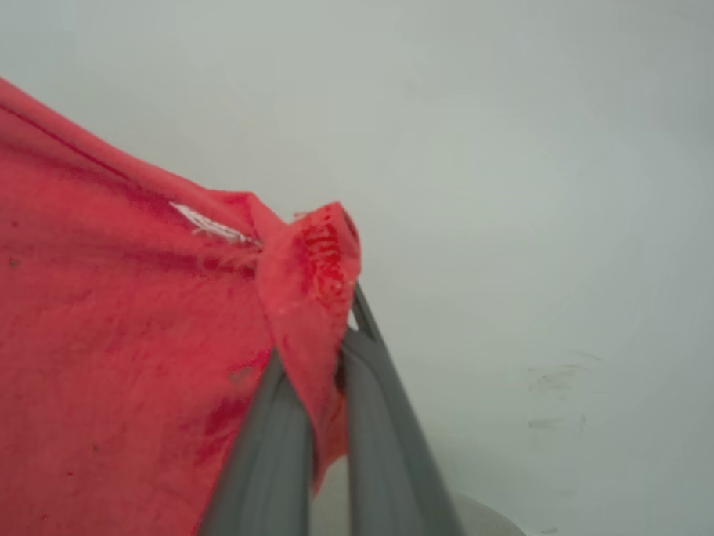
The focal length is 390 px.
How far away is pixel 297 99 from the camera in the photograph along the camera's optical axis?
403mm

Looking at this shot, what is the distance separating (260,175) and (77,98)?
0.24m

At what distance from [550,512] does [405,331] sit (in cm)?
44.0

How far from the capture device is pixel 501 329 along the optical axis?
50.8cm

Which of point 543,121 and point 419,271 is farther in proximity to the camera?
point 419,271

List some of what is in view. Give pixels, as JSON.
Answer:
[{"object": "garment", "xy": [61, 294]}]

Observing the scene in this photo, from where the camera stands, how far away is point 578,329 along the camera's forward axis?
0.50 metres

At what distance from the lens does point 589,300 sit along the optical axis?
18.71 inches

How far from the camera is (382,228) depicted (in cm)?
46.1

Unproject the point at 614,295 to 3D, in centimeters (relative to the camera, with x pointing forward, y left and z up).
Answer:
(46.8, -29.8, -3.1)

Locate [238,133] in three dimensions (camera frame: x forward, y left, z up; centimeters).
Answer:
(42.6, 13.6, 15.4)

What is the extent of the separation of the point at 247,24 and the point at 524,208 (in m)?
0.35

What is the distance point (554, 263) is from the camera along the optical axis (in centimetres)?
45.8

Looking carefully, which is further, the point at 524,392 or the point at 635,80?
the point at 524,392

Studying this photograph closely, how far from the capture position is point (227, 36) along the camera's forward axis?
1.253 feet

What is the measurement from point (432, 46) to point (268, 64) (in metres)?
0.17

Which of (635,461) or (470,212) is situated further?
(635,461)

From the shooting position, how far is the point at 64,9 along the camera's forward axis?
1.254 ft
